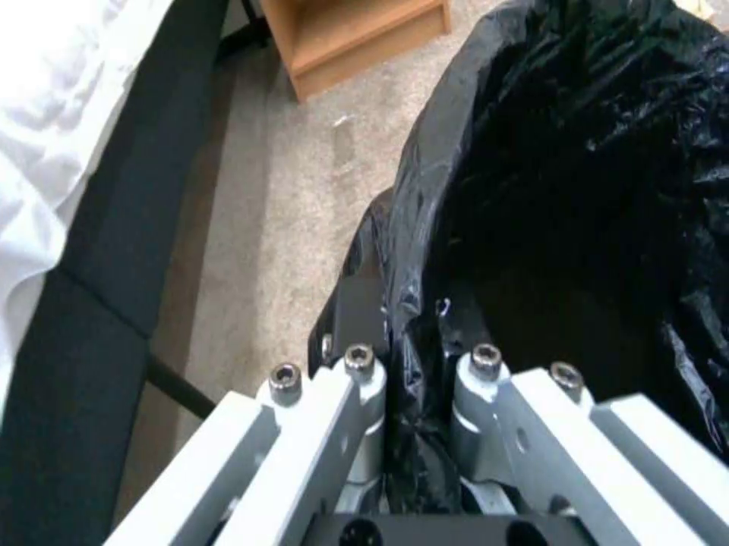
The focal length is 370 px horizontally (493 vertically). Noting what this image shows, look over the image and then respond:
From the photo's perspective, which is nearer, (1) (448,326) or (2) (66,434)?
(1) (448,326)

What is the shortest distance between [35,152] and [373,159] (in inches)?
21.41

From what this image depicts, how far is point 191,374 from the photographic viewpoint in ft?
2.141

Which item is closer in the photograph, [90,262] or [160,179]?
[90,262]

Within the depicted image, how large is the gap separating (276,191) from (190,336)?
0.922 ft

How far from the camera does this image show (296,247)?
70.4cm

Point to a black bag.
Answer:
(577,190)

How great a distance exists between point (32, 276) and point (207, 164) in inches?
28.05

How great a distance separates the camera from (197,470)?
6.9 centimetres

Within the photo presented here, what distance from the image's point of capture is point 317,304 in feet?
2.063

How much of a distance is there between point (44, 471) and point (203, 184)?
0.681 metres

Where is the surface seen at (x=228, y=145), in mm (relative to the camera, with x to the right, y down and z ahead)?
(-341, -241, 950)

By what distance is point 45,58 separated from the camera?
31.6 centimetres

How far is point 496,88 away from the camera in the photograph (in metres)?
0.132

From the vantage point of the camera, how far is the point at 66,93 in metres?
0.333

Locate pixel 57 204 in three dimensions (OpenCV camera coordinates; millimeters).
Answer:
(-262, -43, 317)

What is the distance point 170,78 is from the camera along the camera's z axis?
22.88 inches
